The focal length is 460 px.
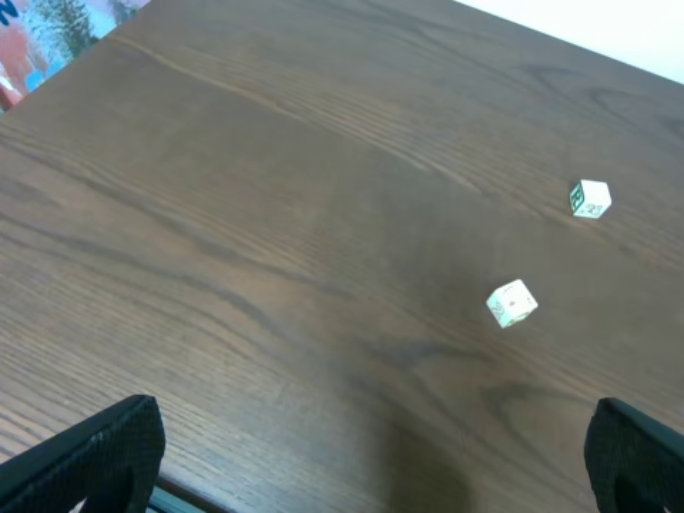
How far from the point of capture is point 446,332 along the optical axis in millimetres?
426

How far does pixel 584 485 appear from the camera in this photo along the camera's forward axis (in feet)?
1.20

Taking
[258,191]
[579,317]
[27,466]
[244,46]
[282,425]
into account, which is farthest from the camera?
[244,46]

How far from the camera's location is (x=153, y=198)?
48.2cm

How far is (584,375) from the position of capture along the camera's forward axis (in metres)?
0.41

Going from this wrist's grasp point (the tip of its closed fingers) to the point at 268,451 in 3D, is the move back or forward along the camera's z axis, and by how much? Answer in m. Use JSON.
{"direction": "forward", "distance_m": 0.273}

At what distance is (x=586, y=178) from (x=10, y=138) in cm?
64.4

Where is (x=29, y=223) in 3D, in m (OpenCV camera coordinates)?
(-0.298, -0.032, 0.459)

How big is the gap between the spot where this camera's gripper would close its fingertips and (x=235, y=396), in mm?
318

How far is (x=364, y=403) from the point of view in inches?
15.36

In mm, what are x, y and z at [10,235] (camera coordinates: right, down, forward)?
(-310, -19, 451)

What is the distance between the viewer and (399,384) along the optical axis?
0.40 metres

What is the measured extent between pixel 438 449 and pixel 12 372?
35.1cm

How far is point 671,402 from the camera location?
40.3cm

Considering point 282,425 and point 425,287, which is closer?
point 282,425

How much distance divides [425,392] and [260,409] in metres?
0.14

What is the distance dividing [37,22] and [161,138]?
47.0 cm

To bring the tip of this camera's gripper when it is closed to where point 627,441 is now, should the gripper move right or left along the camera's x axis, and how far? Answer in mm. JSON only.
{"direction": "right", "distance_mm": 45}

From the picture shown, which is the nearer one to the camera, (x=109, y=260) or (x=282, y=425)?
(x=282, y=425)

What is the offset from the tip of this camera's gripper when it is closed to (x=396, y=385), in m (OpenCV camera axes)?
(0.043, 0.078, 0.304)

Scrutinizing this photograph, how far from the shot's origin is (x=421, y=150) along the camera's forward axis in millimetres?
540

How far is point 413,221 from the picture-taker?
1.602ft

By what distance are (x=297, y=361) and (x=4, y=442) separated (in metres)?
0.22

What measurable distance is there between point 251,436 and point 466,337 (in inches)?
8.15

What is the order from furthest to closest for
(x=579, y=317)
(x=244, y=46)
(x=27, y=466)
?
(x=244, y=46) > (x=579, y=317) > (x=27, y=466)

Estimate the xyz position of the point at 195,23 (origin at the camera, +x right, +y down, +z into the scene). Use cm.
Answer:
(-19.4, -31.2, 62.8)

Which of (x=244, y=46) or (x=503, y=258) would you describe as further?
(x=244, y=46)
